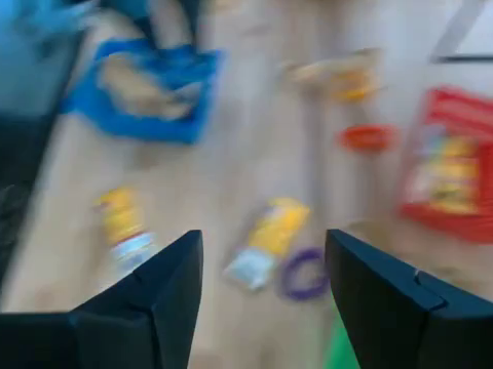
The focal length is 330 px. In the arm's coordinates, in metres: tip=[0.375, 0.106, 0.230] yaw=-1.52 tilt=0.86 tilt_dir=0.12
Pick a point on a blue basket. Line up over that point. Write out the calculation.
Blue basket: pixel (86, 100)
Where the gripper would land: (271, 322)
Offset right in the image ≈ -0.205 m
Offset up in the image ≈ 0.237 m
Image right, in the arm's axes = (cos(yaw), sin(yaw)) = (cos(-1.52), sin(-1.52)) = (0.051, -0.999)
Image up, in the arm's axes = (-sin(yaw), cos(yaw)) = (0.999, 0.051)
Move = offset right × image right + offset up × image up = -0.205 × (0.051, -0.999) + 0.237 × (0.999, 0.051) = (0.226, 0.217) m
Goal = tip + move = (0.375, 0.106) + (0.226, 0.217) = (0.601, 0.323) m
Distance to move = √(0.226² + 0.217²) = 0.313 m
Lined up to begin with (within 0.02 m)? 0.313 ≥ 0.02, so no
